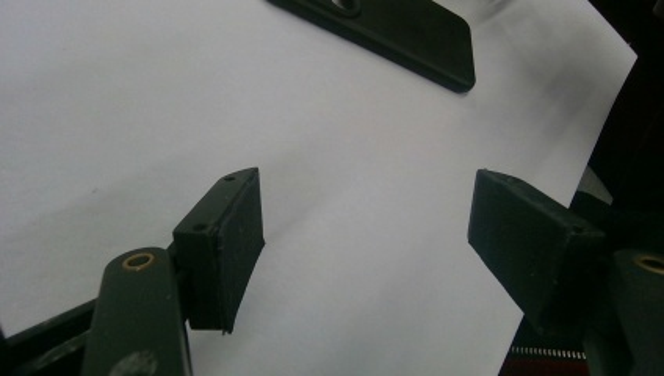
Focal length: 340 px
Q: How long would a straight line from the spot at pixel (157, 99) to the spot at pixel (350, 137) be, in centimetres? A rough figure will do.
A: 10
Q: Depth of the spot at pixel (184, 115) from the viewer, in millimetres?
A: 156
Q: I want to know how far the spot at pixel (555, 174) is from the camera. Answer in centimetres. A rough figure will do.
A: 27
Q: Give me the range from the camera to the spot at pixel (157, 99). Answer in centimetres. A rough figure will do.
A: 15
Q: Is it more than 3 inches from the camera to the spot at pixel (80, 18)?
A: yep
